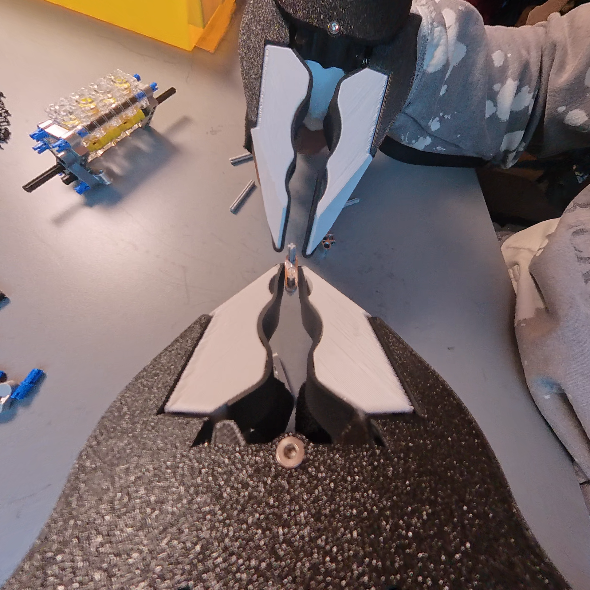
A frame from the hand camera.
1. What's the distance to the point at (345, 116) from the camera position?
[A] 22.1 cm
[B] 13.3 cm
B
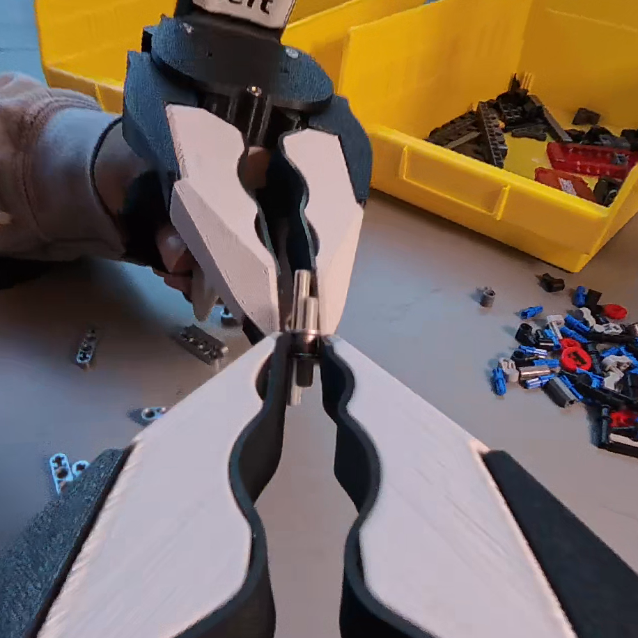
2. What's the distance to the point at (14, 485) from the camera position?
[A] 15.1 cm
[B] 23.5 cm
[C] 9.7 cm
B
